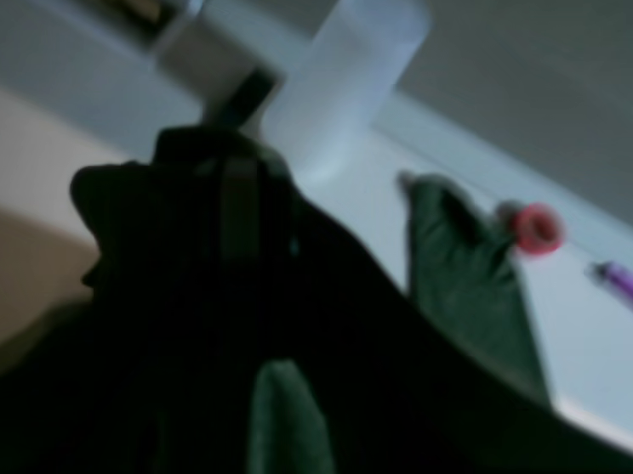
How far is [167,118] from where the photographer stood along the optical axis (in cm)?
36.7

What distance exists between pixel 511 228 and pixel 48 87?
1.372ft

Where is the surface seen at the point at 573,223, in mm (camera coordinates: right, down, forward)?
(254, -14, 504)

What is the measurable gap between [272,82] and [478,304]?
25.9cm

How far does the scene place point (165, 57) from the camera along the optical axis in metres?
0.388

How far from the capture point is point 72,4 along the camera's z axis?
0.369 metres

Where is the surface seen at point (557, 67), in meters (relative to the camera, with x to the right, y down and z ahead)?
(0.193, -0.139, 0.402)

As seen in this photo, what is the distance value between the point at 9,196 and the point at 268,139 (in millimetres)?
197

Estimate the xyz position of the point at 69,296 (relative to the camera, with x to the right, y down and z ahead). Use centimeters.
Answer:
(-16.2, 3.9, 28.8)

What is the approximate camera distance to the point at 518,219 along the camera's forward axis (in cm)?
45.8

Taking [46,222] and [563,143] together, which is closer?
[46,222]

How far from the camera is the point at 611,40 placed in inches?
14.72

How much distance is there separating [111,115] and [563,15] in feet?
1.152

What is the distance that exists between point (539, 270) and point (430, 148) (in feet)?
0.498

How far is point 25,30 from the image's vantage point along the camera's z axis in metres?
0.343

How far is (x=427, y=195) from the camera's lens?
1.431 ft

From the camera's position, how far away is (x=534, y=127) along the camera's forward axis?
45.7 centimetres

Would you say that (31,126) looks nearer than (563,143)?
Yes

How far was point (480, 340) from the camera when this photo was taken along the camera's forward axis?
39.9 centimetres

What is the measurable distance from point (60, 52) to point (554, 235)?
0.463 m

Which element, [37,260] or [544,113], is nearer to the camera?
[37,260]
